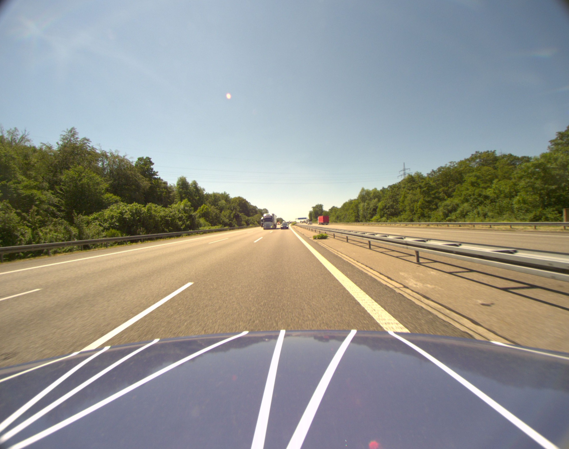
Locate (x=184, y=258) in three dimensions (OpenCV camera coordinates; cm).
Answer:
(-496, 170, 1033)

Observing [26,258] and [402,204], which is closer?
[26,258]

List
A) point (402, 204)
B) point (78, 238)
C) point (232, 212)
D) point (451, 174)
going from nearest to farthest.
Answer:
point (78, 238) → point (402, 204) → point (451, 174) → point (232, 212)

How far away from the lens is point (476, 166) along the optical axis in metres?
62.0

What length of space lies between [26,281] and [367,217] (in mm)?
64358

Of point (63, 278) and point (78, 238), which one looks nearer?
point (63, 278)

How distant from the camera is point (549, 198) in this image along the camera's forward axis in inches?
858

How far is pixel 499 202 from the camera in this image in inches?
1067

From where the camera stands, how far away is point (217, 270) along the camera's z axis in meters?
7.55

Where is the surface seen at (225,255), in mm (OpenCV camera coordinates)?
(-3152, 1656, 11201)

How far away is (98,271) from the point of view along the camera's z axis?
7965 millimetres

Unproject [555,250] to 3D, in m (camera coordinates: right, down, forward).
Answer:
(11.48, 1.10, 8.99)

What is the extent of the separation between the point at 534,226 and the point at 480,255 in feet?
81.2

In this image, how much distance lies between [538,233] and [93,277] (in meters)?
28.1

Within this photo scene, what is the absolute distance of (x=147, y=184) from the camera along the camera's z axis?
57.1 meters

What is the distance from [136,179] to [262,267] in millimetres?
63014

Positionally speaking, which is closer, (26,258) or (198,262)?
(198,262)

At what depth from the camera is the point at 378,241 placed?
29.8 ft

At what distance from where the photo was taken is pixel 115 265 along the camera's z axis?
29.8 ft

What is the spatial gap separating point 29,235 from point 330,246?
2034cm

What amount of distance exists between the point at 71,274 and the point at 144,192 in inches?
2510

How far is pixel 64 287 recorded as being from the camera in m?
5.98

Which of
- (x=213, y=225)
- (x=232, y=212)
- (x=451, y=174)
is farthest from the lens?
(x=232, y=212)
